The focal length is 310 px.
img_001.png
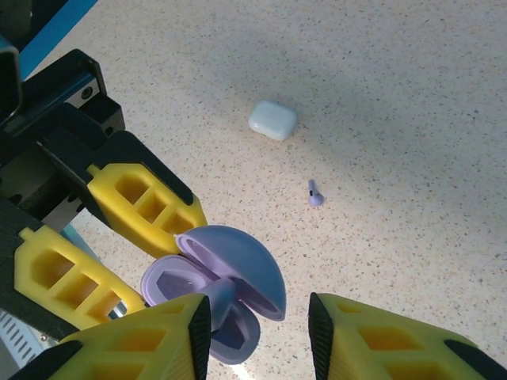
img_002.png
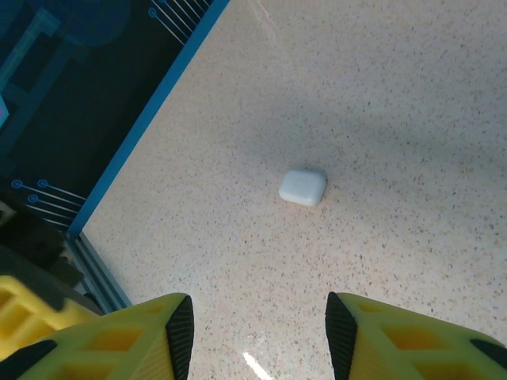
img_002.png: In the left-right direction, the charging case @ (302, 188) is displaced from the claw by 5.8 centimeters right.
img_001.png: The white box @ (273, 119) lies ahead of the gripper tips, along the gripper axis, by 32.6 centimeters.
